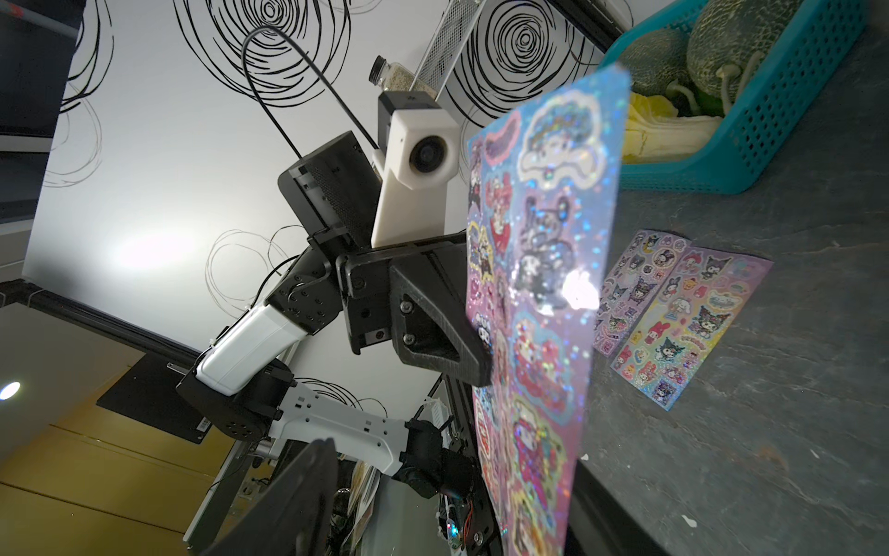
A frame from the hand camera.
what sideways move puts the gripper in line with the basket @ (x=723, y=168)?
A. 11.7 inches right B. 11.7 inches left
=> A
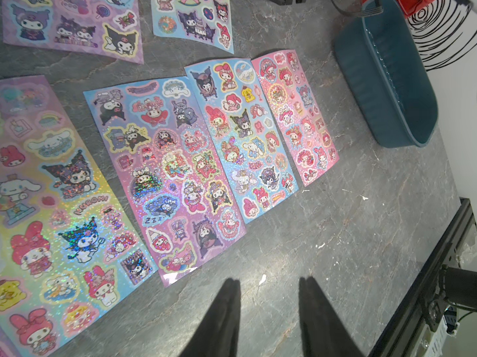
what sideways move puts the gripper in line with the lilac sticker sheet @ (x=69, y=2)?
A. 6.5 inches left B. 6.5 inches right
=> A
